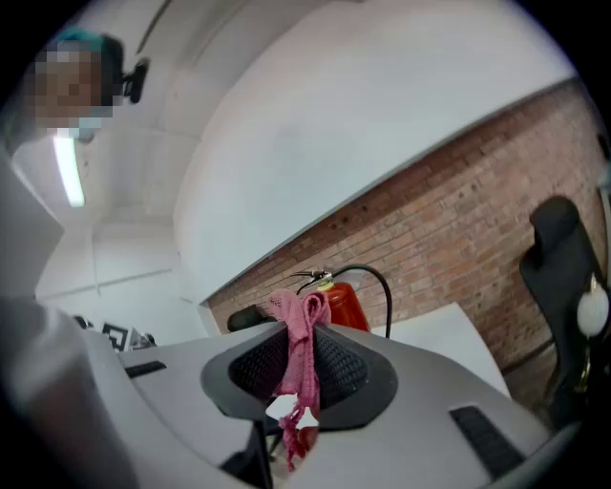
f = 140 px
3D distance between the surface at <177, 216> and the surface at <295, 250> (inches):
97.1
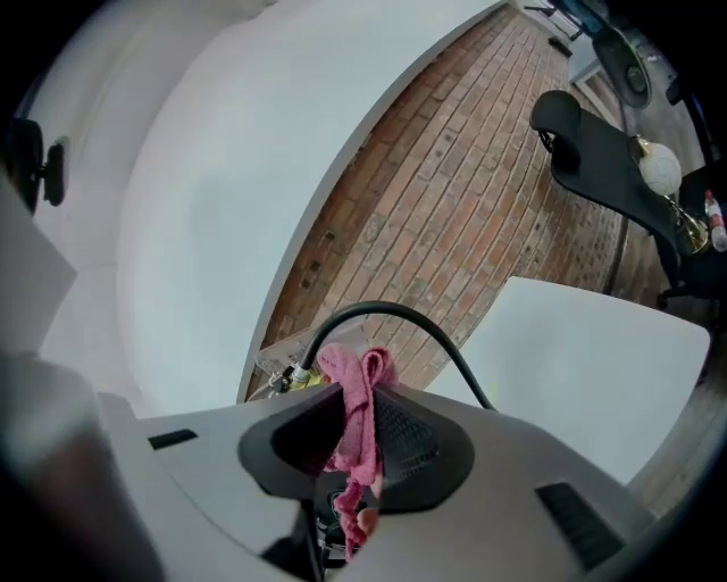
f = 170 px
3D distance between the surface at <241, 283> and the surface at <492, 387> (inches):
32.7
